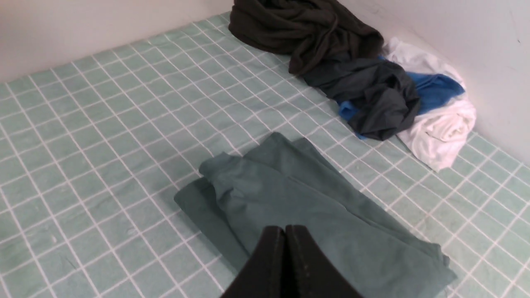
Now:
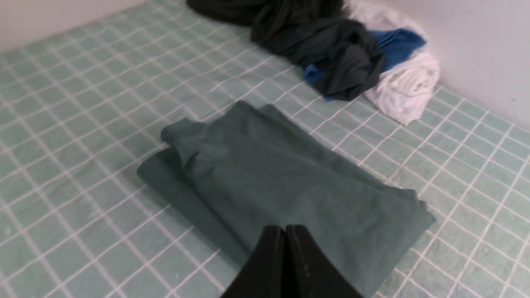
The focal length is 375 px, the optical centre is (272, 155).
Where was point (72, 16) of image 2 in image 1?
[123, 33]
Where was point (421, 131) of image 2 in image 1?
[452, 180]
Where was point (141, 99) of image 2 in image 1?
[181, 123]
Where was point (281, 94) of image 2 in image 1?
[315, 128]
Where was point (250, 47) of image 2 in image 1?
[287, 77]
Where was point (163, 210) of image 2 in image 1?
[194, 236]
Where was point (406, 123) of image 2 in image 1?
[437, 170]
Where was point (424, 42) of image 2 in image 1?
[462, 90]
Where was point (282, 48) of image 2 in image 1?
[319, 81]
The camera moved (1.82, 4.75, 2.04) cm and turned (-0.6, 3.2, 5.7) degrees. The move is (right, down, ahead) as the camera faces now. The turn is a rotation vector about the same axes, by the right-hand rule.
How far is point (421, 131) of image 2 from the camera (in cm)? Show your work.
Match in image 1: (452, 180)
Lens distortion: small
Without the rotation = (452, 180) rotated by (0.6, -3.2, -5.7) degrees = (428, 159)
Disparity in y = 159 - 131 = 28 px
Pixels from centre = 159 - 155 = 4 px
Depth = (focal length * move down - pixels from centre * move ahead) / disparity = (375 * 4.75 - 4 * 2.04) / 28 = (1781.25 - 8.16) / 28 = 1773.09 / 28 = 63.3 cm
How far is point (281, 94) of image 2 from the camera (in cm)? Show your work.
Match in image 1: (315, 128)
Lens distortion: small
Without the rotation = (315, 128) rotated by (0.6, -3.2, -5.7) degrees = (291, 121)
Disparity in y = 121 - 94 = 27 px
Pixels from centre = 121 - 155 = -34 px
Depth = (focal length * move down - pixels from centre * move ahead) / disparity = (375 * 4.75 - (-34) * 2.04) / 27 = (1781.25 - (-69.36)) / 27 = 1850.61 / 27 = 68.5 cm
